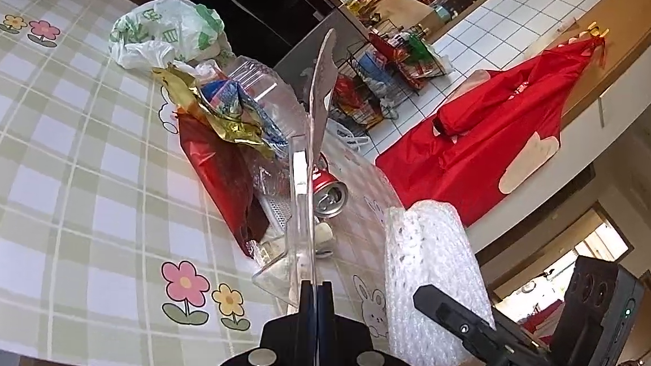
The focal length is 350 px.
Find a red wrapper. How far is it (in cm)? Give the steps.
Location: (217, 160)
Edge pixels: (205, 189), (246, 166)
Size in pixels = √((246 - 205)² + (189 - 166)²) = 47 px
Actual size ≈ 4.4 cm
Depth = focal length × actual size / size in pixels = 350 × 4.4 / 47 = 32.8 cm
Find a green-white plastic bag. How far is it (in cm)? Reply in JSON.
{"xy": [169, 30], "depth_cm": 36.3}
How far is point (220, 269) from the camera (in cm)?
28.2
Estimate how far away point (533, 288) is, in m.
4.02
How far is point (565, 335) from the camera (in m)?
0.19
